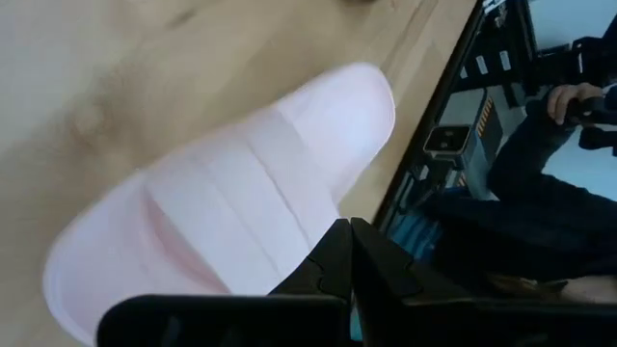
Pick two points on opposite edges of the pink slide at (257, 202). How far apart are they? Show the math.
Physical span ~ 23.2 cm
Edge pixels: (51, 310), (389, 133)
Apparent span = sqrt((389 - 51)**2 + (310 - 133)**2) = 382 px
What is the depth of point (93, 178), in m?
0.15
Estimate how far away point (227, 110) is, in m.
0.20
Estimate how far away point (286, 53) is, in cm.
22.8
